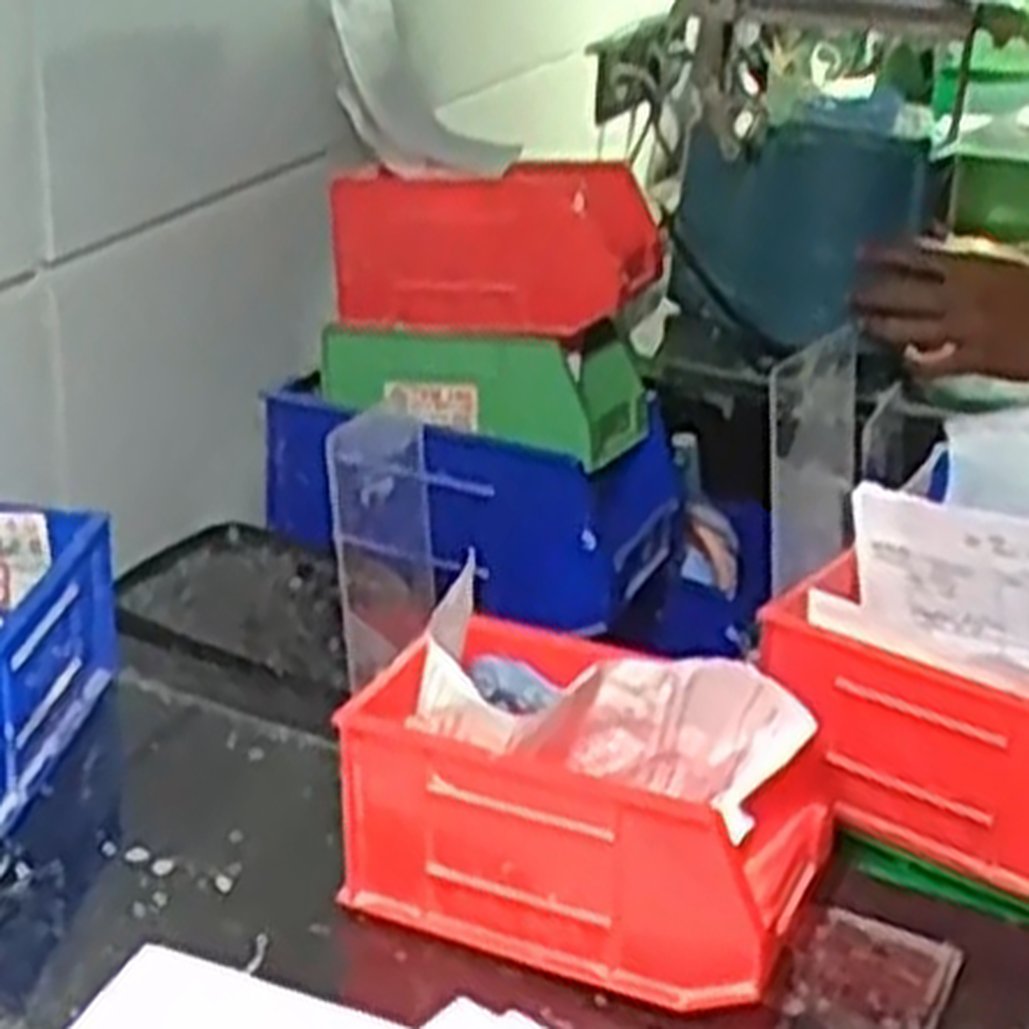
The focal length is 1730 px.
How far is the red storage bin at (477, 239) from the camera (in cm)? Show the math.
Endpoints: (332, 256), (664, 245)
Physical size ≈ 18.8 cm
Apparent size = √((664 - 332)² + (256 - 245)²) = 332 px
Distance from the camera = focal length × physical size / apparent size = 1730 × 18.8 / 332 = 98.0 cm
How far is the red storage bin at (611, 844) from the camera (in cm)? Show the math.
Endpoints: (332, 720), (818, 876)
Physical size ≈ 19.7 cm
Apparent size = √((818 - 332)² + (876 - 720)²) = 510 px
Distance from the camera = focal length × physical size / apparent size = 1730 × 19.7 / 510 = 66.8 cm
